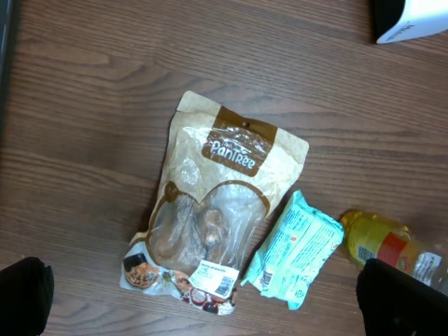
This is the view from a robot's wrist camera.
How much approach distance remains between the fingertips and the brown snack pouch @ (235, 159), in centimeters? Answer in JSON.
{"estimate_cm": 23.6}

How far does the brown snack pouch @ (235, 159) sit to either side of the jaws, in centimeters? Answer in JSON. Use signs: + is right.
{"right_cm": 4.6}

